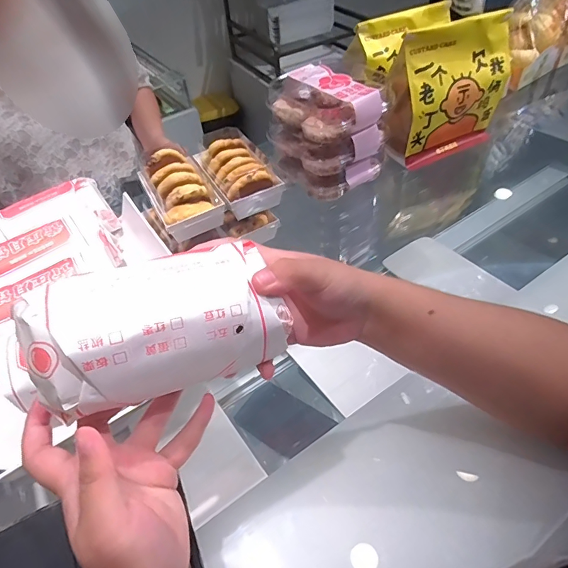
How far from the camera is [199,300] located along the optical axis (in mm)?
246

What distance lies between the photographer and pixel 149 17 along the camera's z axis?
6.779 feet

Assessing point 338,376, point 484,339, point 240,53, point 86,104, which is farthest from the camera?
point 240,53

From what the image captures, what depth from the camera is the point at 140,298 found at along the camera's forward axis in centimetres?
23.9

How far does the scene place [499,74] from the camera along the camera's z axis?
62.6 cm

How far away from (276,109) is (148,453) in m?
0.495

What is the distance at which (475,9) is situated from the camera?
674 millimetres

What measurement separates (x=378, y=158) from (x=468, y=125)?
0.159 metres

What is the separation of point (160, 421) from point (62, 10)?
73.8cm

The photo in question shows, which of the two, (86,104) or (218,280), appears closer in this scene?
(218,280)

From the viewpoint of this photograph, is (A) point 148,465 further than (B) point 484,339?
No

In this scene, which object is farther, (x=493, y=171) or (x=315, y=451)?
(x=493, y=171)

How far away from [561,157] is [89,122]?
1075 mm

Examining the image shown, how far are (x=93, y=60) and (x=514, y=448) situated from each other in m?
0.867

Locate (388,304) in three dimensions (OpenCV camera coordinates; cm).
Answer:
(7.9, 1.5, 31.9)

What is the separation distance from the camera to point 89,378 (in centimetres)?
22.4

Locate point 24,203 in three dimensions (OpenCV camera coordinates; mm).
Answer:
(-339, -105, 552)

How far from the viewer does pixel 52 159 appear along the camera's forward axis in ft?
2.442

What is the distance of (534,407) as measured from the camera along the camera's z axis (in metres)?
0.329

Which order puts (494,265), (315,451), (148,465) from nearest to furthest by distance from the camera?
(148,465) < (315,451) < (494,265)

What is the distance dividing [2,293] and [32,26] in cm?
49.0

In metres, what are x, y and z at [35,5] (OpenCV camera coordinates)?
(-0.391, -0.438, 0.663)

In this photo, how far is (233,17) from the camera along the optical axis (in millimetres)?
1979
